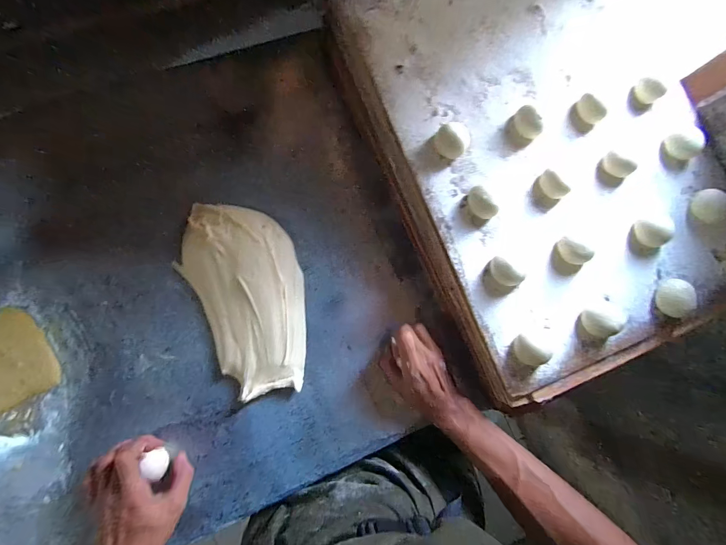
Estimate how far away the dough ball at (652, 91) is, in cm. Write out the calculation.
Edge pixels: (636, 100), (661, 81)
Physical size ≈ 4.3 cm
Apparent size = √((661 − 636)² + (100 − 81)²) = 31 px
Focal length ≈ 340 px
Depth = focal length × physical size / apparent size = 340 × 4.3 / 31 = 47.2 cm
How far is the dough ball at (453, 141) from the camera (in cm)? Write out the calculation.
Edge pixels: (451, 121), (451, 160)
Physical size ≈ 4.9 cm
Apparent size = 160 − 121 = 39 px
Depth = focal length × physical size / apparent size = 340 × 4.9 / 39 = 42.7 cm
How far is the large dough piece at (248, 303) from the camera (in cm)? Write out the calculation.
Edge pixels: (209, 204), (295, 392)
Physical size ≈ 28.2 cm
Apparent size = √((295 − 209)² + (392 − 204)²) = 207 px
Depth = focal length × physical size / apparent size = 340 × 28.2 / 207 = 46.3 cm
